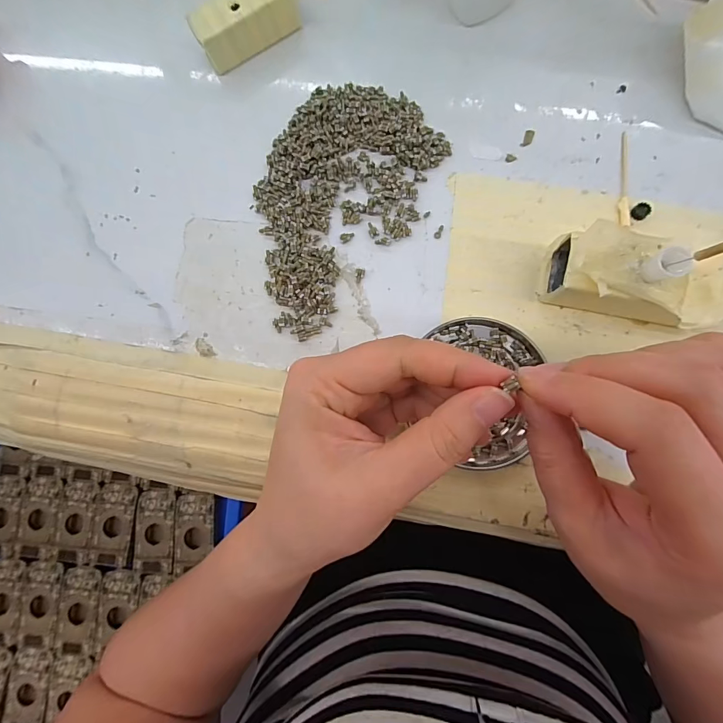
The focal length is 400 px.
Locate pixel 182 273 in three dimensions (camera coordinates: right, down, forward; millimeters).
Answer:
(-111, -56, 244)

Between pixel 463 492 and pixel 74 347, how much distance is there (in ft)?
0.806

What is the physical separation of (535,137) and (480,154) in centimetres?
3.4

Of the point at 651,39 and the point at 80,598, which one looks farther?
the point at 80,598

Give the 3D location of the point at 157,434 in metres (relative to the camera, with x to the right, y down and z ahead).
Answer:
(-0.116, 0.041, 0.229)

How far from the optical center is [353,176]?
237 millimetres

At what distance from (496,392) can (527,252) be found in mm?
123

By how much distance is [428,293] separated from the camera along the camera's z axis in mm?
230

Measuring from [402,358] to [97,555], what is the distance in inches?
21.66

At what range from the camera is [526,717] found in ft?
0.686

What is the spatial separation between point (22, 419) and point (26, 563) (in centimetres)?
42.5

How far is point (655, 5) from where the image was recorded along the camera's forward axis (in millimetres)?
233

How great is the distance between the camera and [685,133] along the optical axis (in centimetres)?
22.5

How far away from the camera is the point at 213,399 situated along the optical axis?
0.752 feet

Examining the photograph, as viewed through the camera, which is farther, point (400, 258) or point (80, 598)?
point (80, 598)

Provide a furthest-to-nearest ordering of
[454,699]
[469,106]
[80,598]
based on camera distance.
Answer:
[80,598], [469,106], [454,699]

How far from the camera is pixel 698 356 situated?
12.5cm

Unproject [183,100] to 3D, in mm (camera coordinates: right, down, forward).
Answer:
(-117, -172, 253)

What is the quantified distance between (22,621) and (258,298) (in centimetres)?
57.0

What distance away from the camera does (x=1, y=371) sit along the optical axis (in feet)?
0.797

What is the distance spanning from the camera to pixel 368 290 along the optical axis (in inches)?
9.16

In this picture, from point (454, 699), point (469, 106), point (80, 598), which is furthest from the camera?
point (80, 598)
